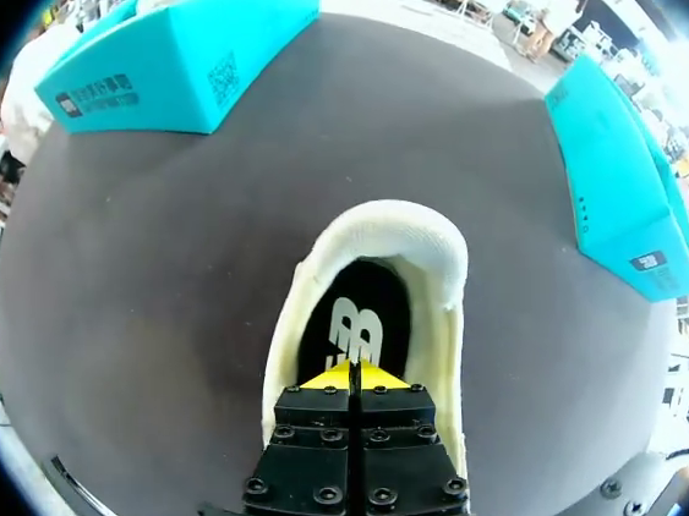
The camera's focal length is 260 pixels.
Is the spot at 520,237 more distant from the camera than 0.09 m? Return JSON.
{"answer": true}

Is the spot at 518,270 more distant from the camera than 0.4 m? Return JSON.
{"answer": false}

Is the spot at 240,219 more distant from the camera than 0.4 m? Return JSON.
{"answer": false}

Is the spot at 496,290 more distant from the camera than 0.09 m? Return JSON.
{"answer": true}

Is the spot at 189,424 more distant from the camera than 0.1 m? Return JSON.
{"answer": true}

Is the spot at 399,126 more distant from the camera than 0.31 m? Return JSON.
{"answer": false}

